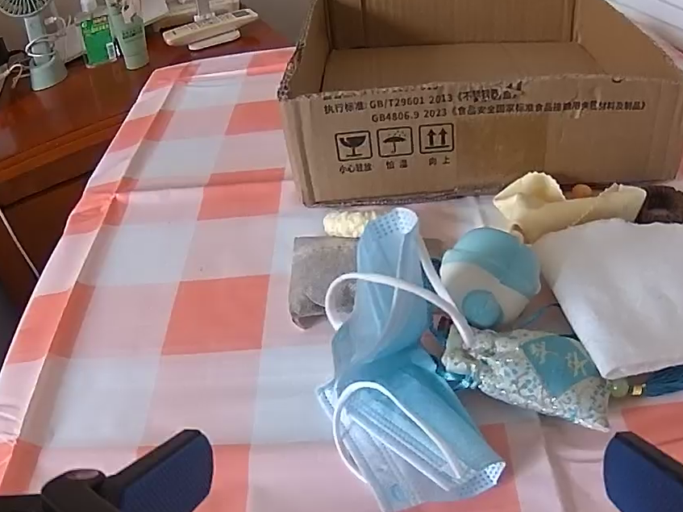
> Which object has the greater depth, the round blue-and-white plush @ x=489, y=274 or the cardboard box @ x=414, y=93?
My answer is the cardboard box.
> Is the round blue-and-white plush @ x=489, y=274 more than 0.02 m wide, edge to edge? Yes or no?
yes
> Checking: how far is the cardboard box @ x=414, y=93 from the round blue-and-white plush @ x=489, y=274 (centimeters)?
Estimated: 12.2 cm.
